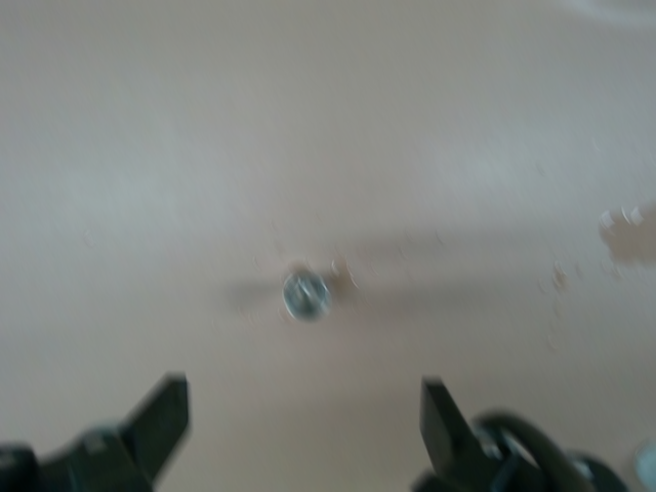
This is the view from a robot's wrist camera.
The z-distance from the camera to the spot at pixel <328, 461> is 58 cm.
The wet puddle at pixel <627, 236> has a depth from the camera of 60 cm.
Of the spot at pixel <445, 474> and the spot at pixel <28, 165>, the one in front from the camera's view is the spot at pixel <445, 474>.
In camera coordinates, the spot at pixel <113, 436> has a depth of 11 cm.
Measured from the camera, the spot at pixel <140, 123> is 51 cm away.
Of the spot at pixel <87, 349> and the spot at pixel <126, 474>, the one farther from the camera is the spot at pixel <87, 349>.
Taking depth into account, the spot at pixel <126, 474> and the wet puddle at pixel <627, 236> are 72 cm apart.
